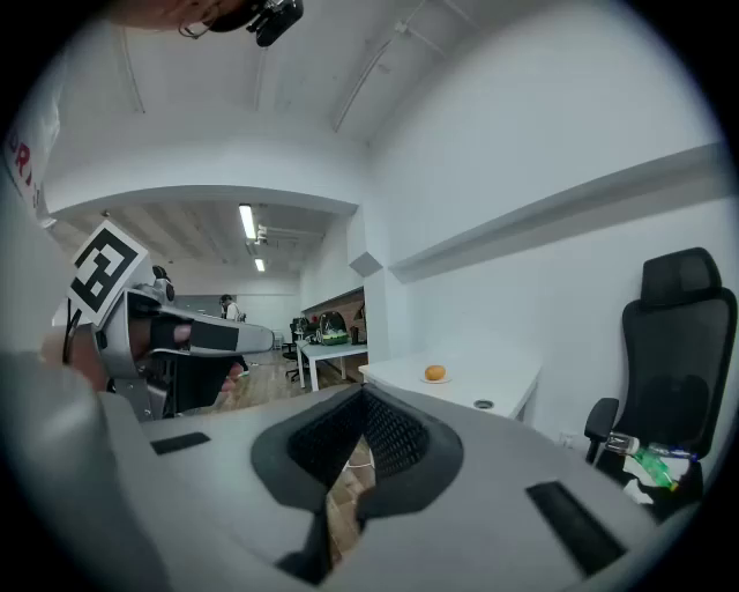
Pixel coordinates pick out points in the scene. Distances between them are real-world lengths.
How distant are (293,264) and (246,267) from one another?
5.830ft

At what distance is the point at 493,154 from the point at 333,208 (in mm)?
1442

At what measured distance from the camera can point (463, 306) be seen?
1.05 meters

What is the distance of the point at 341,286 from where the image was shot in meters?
2.66

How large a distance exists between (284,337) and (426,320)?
18.636ft

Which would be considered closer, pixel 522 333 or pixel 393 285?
pixel 522 333

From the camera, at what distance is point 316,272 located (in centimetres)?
406.3

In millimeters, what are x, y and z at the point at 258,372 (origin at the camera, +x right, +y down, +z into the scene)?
(-2393, 1665, 3219)

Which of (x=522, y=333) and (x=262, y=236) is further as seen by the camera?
(x=262, y=236)

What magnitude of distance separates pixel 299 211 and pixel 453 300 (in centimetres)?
316.8

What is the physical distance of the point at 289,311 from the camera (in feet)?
19.27

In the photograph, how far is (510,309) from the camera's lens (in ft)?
2.60

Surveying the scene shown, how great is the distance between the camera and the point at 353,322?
6.696 feet

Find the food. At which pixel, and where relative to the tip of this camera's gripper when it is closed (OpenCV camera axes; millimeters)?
(435, 371), offset (298, 279, 593)

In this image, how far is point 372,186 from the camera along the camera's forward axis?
169.3 cm

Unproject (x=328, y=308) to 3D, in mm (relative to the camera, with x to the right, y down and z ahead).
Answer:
(-877, 269, 3708)

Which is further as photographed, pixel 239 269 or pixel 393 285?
pixel 239 269

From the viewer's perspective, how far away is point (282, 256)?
494.5 centimetres
